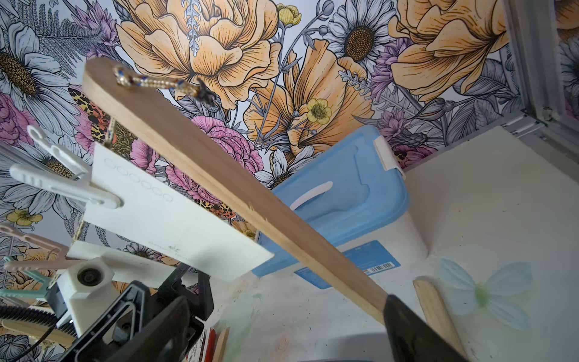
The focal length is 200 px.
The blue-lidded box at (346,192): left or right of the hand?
right

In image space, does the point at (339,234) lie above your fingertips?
yes

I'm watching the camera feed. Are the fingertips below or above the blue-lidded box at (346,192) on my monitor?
below

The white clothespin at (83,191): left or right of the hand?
left

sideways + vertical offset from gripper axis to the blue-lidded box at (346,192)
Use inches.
4 in right, then 3 in down

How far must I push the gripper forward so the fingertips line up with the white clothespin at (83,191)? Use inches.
3 in

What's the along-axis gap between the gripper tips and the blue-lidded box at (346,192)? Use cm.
25 cm

